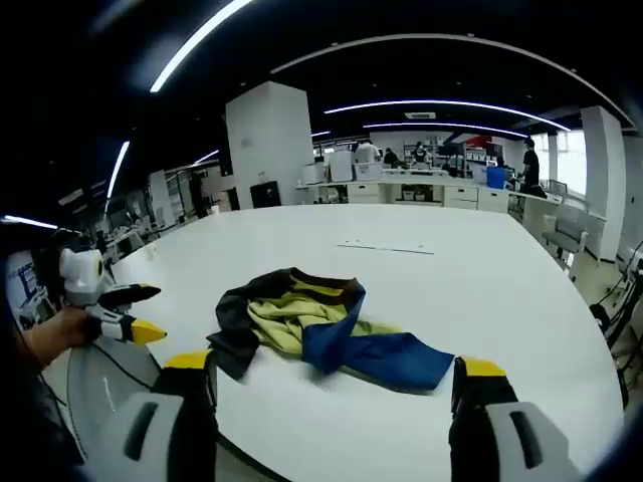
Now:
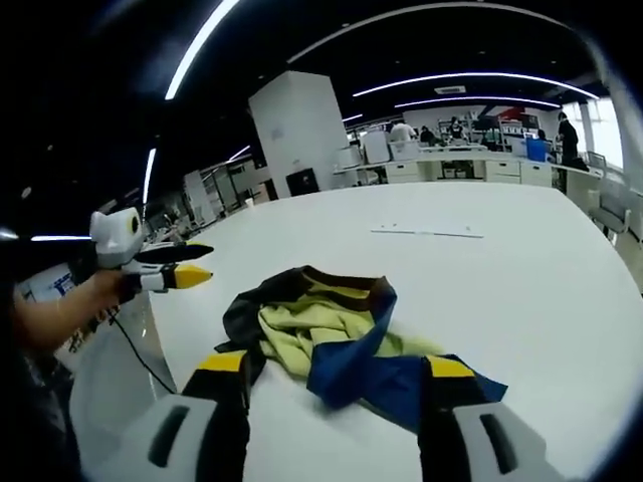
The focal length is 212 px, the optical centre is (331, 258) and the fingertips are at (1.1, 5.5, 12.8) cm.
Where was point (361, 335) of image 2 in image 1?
[338, 320]
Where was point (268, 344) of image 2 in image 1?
[260, 331]
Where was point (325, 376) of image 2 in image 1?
[315, 348]
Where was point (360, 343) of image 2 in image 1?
[341, 323]
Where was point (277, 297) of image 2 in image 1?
[264, 294]
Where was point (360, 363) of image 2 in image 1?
[341, 338]
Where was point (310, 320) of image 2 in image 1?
[297, 310]
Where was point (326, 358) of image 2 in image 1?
[315, 336]
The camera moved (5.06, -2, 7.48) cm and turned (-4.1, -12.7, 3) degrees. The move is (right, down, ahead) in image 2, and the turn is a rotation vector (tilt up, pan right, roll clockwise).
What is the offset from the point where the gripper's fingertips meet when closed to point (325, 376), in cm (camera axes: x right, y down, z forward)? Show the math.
Match in image 1: (315, 348)
Lens distortion: too large to triangulate
Depth by eye ≈ 18.4 cm
Right of the camera ≈ -0.6 cm
Down from the camera ≈ 11.5 cm
Offset = (right, down, depth) - fingertips = (-0.6, 11.5, 18.4) - (1.1, 5.5, 12.8) = (-1.7, 6.0, 5.6) cm
Would closing now pinch that exact spot? no
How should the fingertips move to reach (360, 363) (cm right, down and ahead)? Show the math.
Match in image 1: (341, 338)
Lens distortion: too large to triangulate
Depth by eye ≈ 19.8 cm
Right of the camera ≈ 3.0 cm
Down from the camera ≈ 10.8 cm
Offset = (right, down, depth) - fingertips = (3.0, 10.8, 19.8) - (1.1, 5.5, 12.8) = (1.9, 5.3, 7.0) cm
Would closing now pinch that exact spot? no
